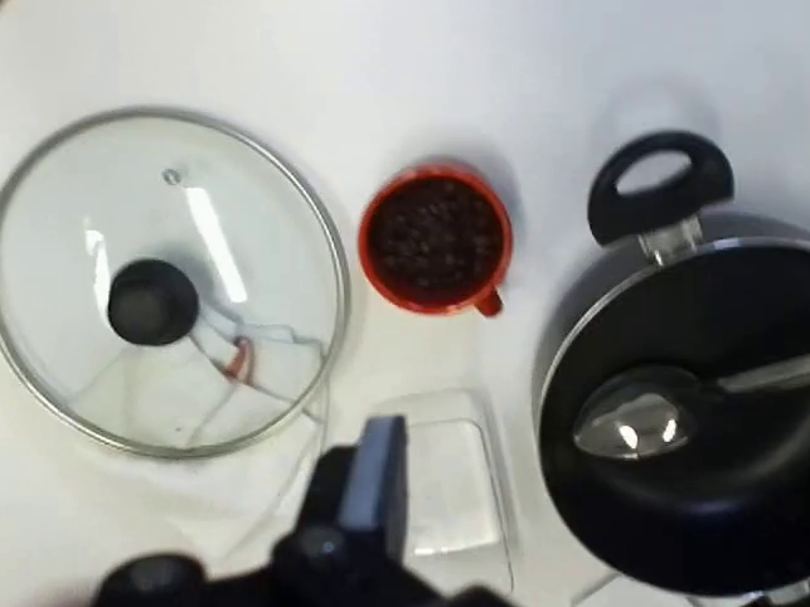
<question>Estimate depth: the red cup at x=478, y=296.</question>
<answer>55.7 cm</answer>
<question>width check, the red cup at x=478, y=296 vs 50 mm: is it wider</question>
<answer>yep</answer>
